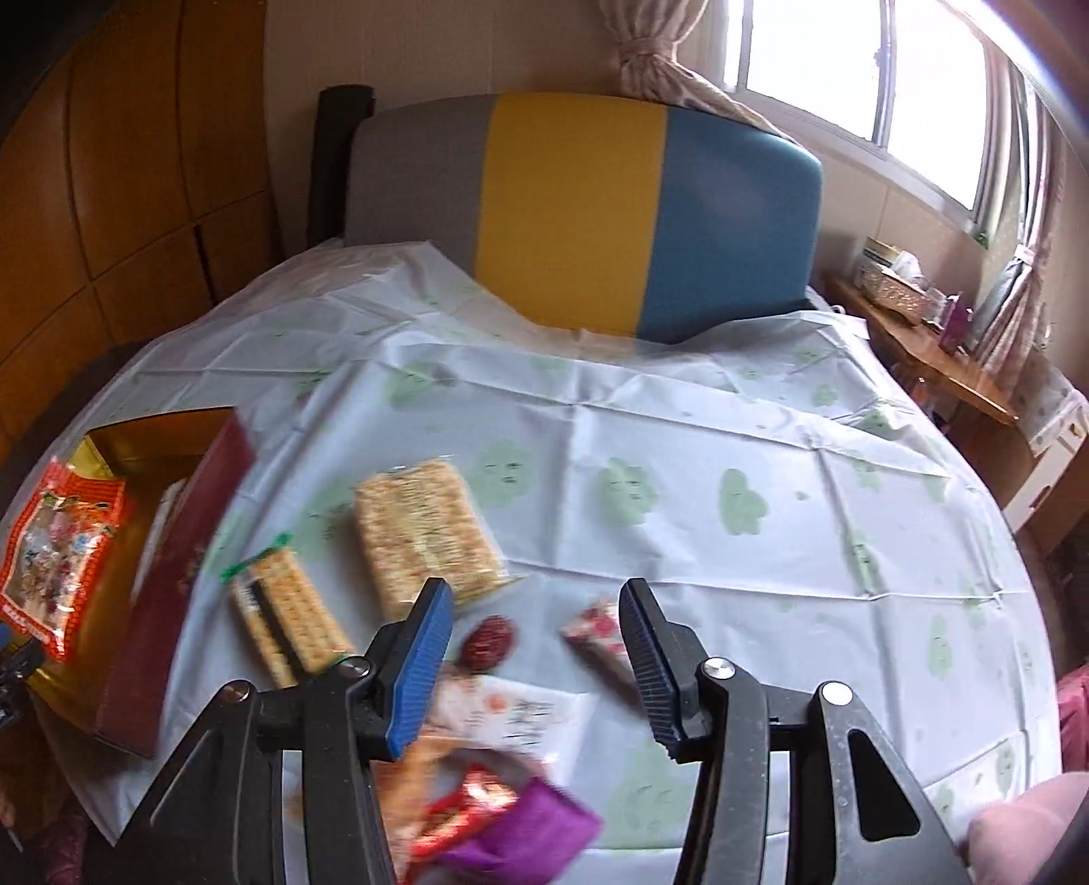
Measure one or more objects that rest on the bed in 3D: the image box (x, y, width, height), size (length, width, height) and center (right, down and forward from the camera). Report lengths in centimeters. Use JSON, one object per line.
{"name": "dried red date", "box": [459, 615, 57, 58], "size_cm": [3.2, 1.9, 1.9], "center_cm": [-2.9, 10.8, 19.8]}

